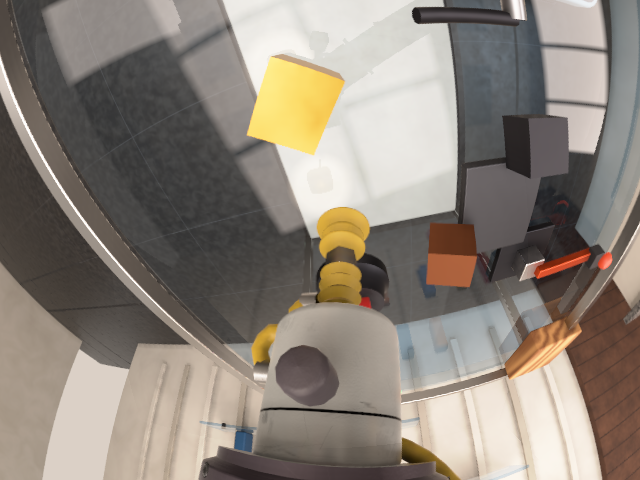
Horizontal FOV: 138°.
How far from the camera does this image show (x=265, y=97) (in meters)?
0.139

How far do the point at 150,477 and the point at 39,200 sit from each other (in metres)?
2.494

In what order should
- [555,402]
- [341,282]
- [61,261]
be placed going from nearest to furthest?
[341,282] < [555,402] < [61,261]

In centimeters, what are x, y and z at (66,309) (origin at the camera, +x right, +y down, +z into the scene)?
(-328.3, 90.0, 223.1)

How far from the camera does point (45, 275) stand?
1.777 meters

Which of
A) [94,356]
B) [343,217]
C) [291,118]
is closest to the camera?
[343,217]

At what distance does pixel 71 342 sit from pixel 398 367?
509.9 cm

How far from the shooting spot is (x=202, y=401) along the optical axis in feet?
6.256

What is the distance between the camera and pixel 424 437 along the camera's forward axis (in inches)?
51.88

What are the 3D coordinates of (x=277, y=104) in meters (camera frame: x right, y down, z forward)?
(-0.025, -0.080, 0.142)

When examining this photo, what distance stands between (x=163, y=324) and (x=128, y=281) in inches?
94.06

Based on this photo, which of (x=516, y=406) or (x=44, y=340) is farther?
(x=44, y=340)

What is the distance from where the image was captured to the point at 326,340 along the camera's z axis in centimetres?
6.3

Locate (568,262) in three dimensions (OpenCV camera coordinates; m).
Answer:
(0.333, 0.030, 0.244)

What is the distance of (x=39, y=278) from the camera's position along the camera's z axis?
6.006 feet

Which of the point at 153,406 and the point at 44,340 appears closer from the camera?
the point at 153,406

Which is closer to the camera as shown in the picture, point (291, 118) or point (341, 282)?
point (341, 282)

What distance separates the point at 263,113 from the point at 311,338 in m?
0.134

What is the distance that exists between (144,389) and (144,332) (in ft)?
2.091

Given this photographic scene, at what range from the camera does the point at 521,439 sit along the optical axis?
3.410 ft

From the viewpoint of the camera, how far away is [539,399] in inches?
46.98

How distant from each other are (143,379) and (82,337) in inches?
76.99

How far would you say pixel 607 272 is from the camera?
300mm
